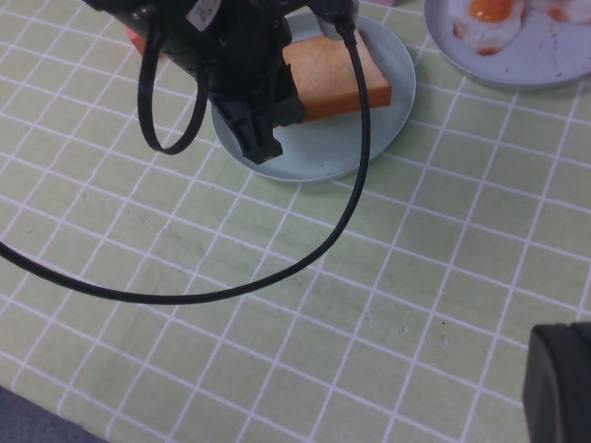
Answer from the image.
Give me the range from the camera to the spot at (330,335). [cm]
About 42.4 centimetres

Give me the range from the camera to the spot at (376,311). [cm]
About 42.3 centimetres

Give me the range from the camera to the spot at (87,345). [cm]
About 47.5 centimetres

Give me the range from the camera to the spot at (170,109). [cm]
About 56.5 centimetres

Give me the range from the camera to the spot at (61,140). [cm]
About 58.4 centimetres

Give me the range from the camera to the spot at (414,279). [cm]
About 42.5 centimetres

